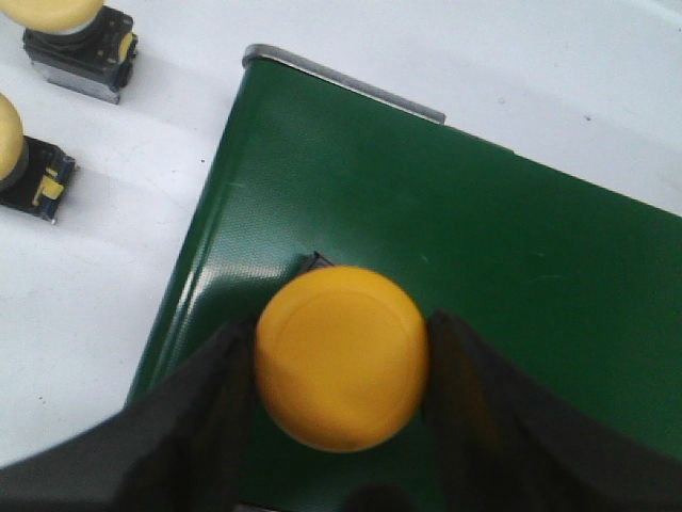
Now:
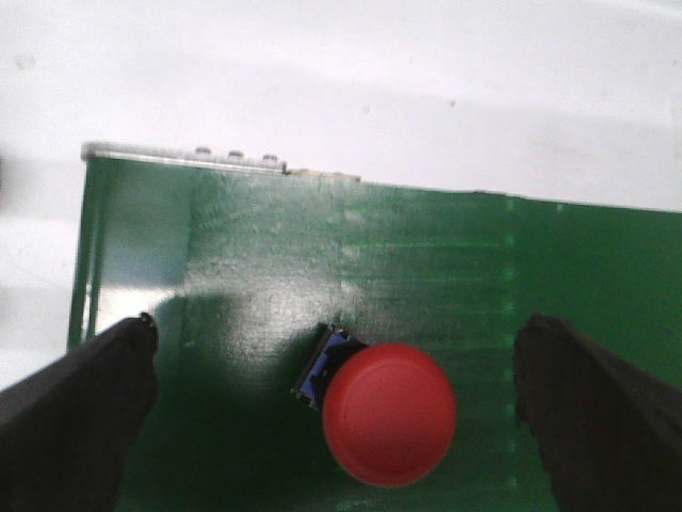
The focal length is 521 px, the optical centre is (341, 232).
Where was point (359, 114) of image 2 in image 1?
[494, 104]
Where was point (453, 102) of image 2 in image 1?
[589, 118]
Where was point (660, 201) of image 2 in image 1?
out of view
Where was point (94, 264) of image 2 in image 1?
[236, 165]
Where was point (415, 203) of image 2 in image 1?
[563, 195]
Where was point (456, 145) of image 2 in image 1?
[582, 161]
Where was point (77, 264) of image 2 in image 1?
[216, 161]
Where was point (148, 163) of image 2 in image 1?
[313, 79]
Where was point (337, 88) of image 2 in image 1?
[478, 71]
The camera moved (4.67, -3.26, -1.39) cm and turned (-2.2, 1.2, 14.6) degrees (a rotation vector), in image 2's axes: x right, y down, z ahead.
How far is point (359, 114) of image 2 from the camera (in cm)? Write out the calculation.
Same point in image 1: (494, 104)
Lens distortion: small
With the camera's turn undone = (494, 104) rotated by (2.2, -1.2, -14.6) degrees = (444, 50)
Parallax in x = 444 - 359 = 85 px
Pixels from centre = 444 - 341 = 103 px
Depth = (focal length · move right - pixels from centre · move ahead) / parallax = (521 · 4.67 - 103 · (-1.39)) / 85 = (2433.07 - (-143.17)) / 85 = 2576.24 / 85 = 30.3 cm
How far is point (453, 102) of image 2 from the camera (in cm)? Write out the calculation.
Same point in image 1: (589, 118)
Lens distortion: small
With the camera's turn undone = (589, 118) rotated by (2.2, -1.2, -14.6) degrees = (539, 40)
Parallax in x = 539 - 453 = 86 px
Pixels from centre = 539 - 341 = 198 px
Depth = (focal length · move right - pixels from centre · move ahead) / parallax = (521 · 4.67 - 198 · (-1.39)) / 86 = (2433.07 - (-275.22)) / 86 = 2708.29 / 86 = 31.5 cm
